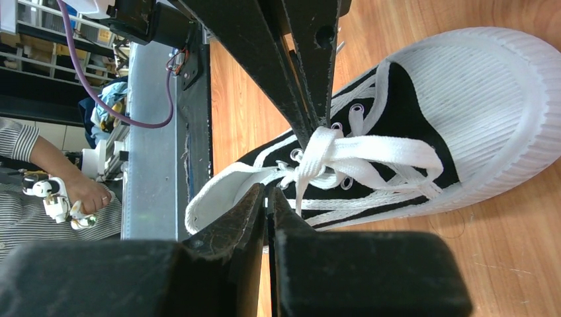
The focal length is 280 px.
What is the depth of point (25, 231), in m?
0.765
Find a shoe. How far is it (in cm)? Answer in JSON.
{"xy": [442, 135], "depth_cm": 12.6}
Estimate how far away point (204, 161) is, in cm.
41.9
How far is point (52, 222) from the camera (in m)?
0.818
